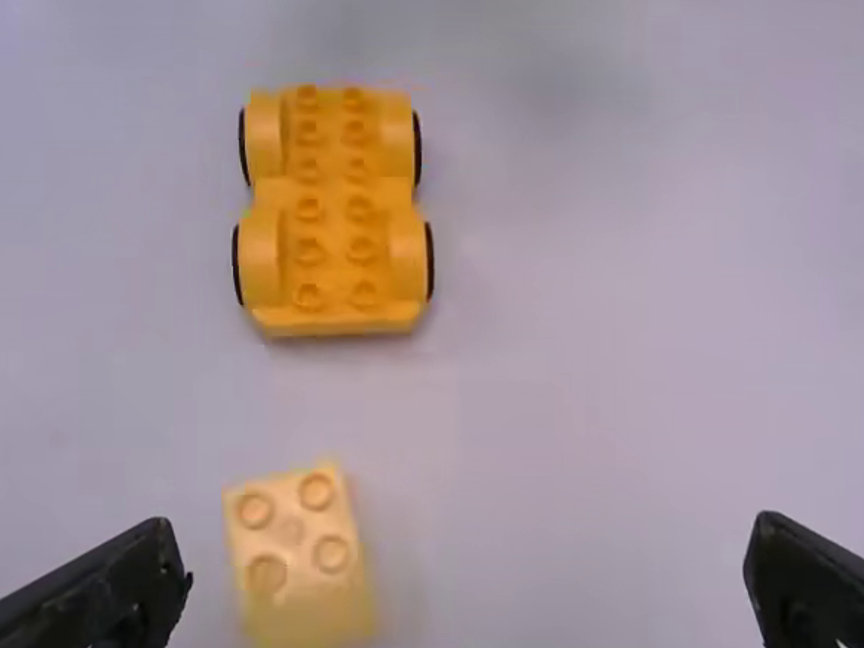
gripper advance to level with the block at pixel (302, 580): 3cm
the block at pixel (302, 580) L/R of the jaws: Left
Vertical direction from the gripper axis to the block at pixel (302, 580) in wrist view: Down
